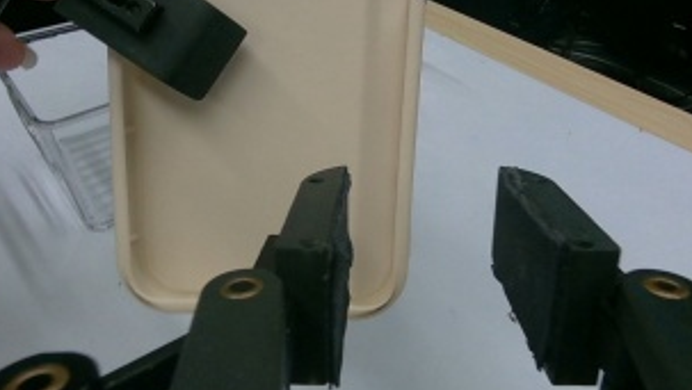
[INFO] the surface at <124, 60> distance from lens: 137 millimetres.
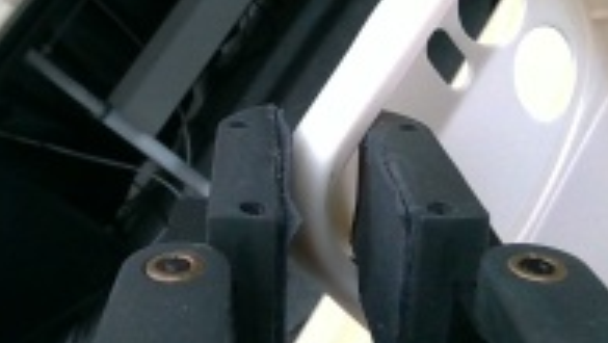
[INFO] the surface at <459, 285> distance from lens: 82 millimetres.
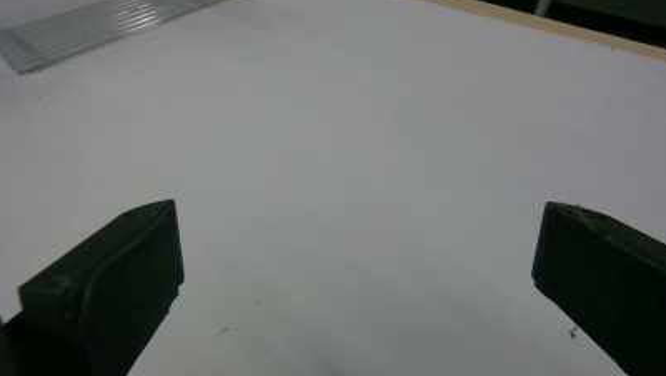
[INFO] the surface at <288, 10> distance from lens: 374 millimetres.
